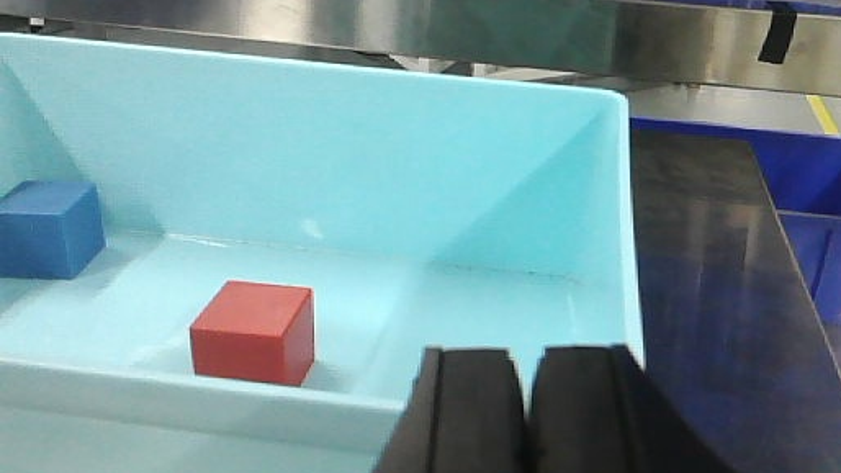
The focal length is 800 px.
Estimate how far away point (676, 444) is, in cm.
8.8
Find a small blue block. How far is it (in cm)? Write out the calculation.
Pixel: (48, 229)
Opposite edges: (53, 180), (53, 279)
Apparent size = 279 - 180 = 99 px
Physical size ≈ 4.7 cm
Depth = focal length * physical size / apparent size = 800 * 4.7 / 99 = 38.0 cm
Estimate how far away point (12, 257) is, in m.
0.374
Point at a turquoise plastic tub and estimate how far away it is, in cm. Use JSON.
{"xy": [493, 167], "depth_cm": 39.4}
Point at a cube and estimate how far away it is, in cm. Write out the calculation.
Pixel: (251, 333)
Opposite edges: (190, 326), (314, 338)
Apparent size = sqrt((314 - 190)^2 + (338 - 326)^2) = 125 px
Physical size ≈ 4.9 cm
Depth = focal length * physical size / apparent size = 800 * 4.9 / 125 = 31.4 cm
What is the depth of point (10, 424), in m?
0.187
